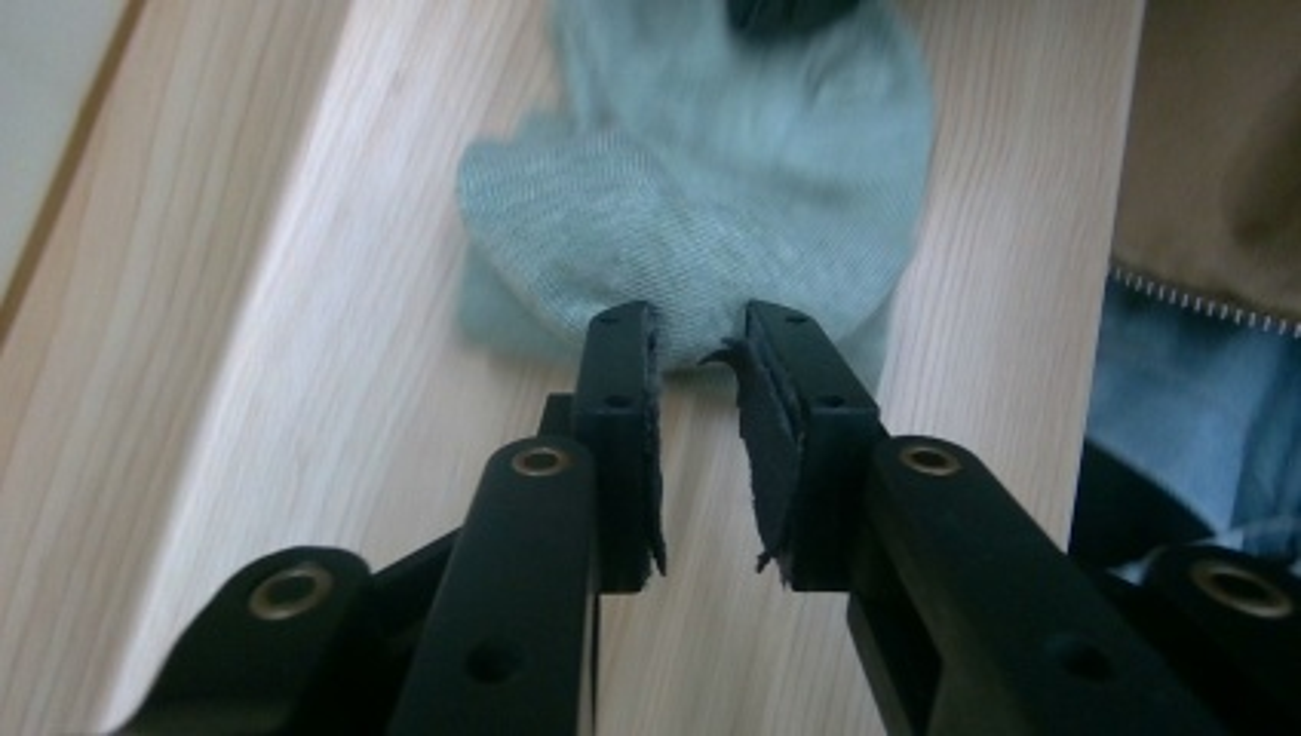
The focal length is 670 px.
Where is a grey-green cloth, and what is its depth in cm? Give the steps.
Pixel: (716, 185)
Opposite edges: (462, 165), (922, 193)
Span in pixels = sqrt((922 - 462)^2 + (193 - 165)^2) = 461 px
Real span: about 9.2 cm
Depth = focal length * real span / span in pixels = 670 * 9.2 / 461 = 13.4 cm
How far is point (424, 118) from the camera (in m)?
0.143
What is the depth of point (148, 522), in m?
0.128
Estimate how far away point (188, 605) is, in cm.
12.6
